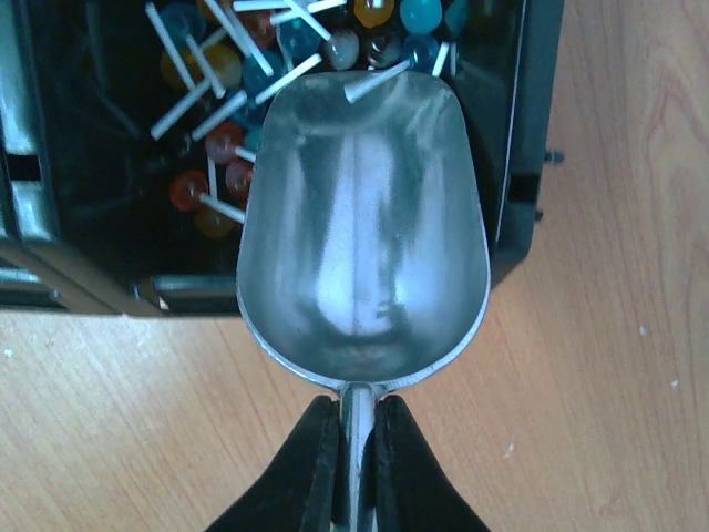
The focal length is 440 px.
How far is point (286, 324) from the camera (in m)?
0.100
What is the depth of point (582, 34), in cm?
16.3
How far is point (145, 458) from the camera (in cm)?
20.9
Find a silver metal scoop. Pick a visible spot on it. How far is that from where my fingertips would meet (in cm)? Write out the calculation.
Where the fingertips would meet: at (359, 419), depth: about 9.5 cm
Silver metal scoop: at (362, 276), depth: about 11.0 cm
Forward = object depth - fingertip depth = 11.0 - 9.5 = 1.5 cm
Right of the fingertips: about 0.1 cm
Down from the fingertips: about -3.1 cm
Straight-line distance = sqrt(forward^2 + right^2 + down^2) = sqrt(1.5^2 + 0.1^2 + (-3.1)^2) = 3.4 cm
